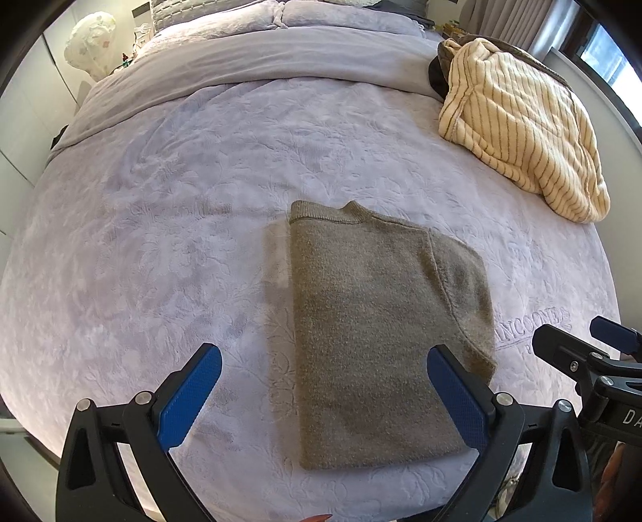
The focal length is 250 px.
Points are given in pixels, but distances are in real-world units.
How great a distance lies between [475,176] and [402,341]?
1.111ft

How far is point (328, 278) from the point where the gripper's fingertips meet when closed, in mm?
132

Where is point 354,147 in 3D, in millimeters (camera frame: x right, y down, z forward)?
(50, -204, 361)

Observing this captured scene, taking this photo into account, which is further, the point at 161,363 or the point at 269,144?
the point at 269,144

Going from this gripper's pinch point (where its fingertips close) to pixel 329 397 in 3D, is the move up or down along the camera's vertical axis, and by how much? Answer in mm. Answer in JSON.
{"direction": "down", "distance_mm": 81}

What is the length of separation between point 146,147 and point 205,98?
0.570 feet

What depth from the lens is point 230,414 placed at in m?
0.226

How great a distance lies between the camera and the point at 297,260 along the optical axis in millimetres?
273

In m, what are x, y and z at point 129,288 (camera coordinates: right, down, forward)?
(-0.260, 0.018, 0.260)

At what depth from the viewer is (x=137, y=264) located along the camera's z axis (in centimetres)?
27.2

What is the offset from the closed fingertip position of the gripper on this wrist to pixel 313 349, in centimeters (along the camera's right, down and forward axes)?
(-0.9, 3.7, 10.3)

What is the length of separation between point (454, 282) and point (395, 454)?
203 millimetres

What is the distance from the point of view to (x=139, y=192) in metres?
0.310

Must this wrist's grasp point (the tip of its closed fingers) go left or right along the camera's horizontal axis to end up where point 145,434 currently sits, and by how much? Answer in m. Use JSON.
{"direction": "left", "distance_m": 0.052}

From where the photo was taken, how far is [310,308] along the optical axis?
249 mm

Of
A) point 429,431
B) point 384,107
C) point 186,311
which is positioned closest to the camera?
point 429,431

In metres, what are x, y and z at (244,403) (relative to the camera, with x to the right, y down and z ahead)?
(-0.084, 0.138, 0.233)

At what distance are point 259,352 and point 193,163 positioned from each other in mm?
310

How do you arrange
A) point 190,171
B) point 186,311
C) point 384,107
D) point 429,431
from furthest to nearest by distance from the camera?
point 384,107 → point 190,171 → point 186,311 → point 429,431

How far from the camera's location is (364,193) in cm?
33.3

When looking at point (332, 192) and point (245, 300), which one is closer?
point (245, 300)

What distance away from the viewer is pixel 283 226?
12.06 inches

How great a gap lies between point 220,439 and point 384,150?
0.466 m

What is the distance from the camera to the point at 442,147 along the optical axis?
0.379 meters

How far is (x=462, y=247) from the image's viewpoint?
29.5cm

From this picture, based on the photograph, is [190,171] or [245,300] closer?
[245,300]

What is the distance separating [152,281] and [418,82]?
0.673 m
